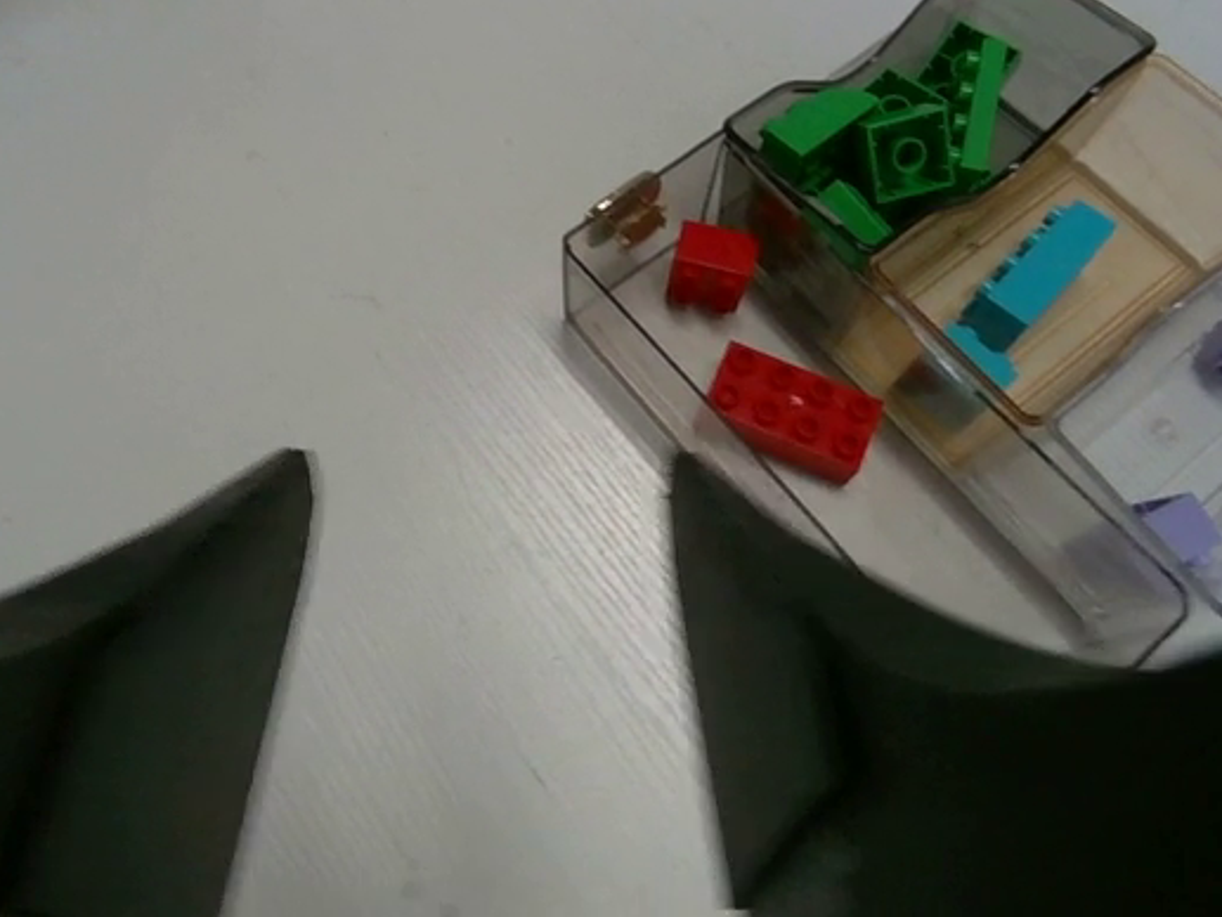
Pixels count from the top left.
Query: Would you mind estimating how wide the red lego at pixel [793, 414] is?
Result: 0.036 m
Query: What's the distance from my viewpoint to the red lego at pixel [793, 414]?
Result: 0.355 m
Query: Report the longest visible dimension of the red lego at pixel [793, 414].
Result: 0.062 m
